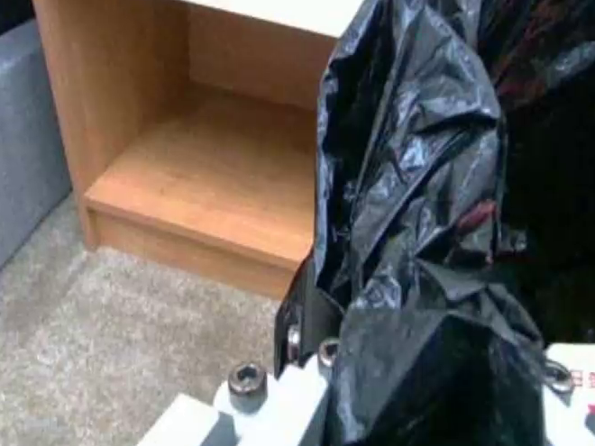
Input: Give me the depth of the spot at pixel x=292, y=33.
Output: Approximately 0.717 meters.
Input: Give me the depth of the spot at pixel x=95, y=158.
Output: Approximately 0.585 meters.
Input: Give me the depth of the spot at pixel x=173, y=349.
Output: Approximately 0.518 meters.
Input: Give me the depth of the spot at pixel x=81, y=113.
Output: Approximately 0.549 meters.
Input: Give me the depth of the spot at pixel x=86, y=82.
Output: Approximately 0.546 meters.
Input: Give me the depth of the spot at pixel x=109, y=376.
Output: Approximately 0.490 meters.
